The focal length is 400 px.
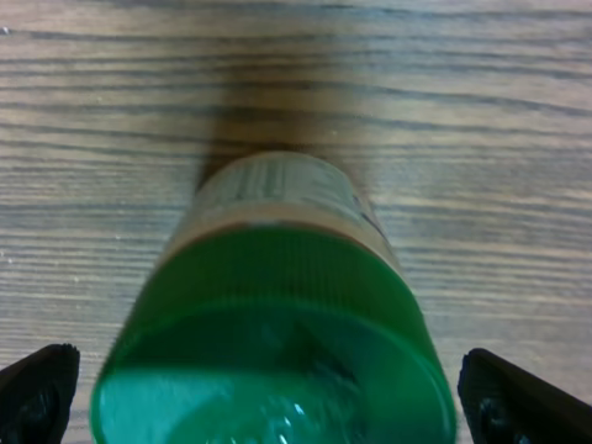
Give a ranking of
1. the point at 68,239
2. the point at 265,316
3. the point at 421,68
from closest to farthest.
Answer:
1. the point at 265,316
2. the point at 421,68
3. the point at 68,239

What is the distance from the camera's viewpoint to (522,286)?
158mm

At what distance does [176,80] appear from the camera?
12.5 cm

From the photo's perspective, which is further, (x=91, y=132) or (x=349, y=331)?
(x=91, y=132)

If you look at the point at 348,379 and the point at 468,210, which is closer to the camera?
the point at 348,379

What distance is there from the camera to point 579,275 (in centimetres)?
15.6

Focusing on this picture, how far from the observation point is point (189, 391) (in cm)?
6.5

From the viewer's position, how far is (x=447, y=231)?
0.148 m

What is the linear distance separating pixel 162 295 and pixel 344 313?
0.032 metres

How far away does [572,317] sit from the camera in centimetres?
16.4

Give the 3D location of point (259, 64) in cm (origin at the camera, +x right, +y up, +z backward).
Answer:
(-1.1, 4.9, -12.4)

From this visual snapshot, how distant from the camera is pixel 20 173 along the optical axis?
0.137 metres

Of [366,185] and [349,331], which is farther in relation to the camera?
[366,185]

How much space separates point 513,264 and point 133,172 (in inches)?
5.64

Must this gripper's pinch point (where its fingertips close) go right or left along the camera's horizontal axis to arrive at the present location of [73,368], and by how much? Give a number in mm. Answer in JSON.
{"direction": "left", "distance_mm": 47}

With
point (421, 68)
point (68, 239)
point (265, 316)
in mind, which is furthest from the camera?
point (68, 239)

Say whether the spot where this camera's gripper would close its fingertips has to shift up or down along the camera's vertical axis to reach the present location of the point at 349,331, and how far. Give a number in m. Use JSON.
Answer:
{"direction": "up", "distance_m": 0.017}

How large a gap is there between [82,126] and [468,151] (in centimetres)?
13.0

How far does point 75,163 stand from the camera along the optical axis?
136mm

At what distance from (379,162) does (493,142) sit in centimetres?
3.7

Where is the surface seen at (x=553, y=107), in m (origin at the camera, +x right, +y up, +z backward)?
(0.081, 0.036, -0.131)

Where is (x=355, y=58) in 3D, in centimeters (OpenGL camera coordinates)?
(1.8, 5.0, -12.4)

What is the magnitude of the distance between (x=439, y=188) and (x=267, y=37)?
7.6 cm

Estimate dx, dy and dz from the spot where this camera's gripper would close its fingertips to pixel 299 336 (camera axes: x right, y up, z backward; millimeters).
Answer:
(7, 17, 32)

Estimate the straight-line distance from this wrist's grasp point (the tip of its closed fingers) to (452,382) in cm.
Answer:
11.8

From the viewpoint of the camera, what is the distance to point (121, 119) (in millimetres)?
130
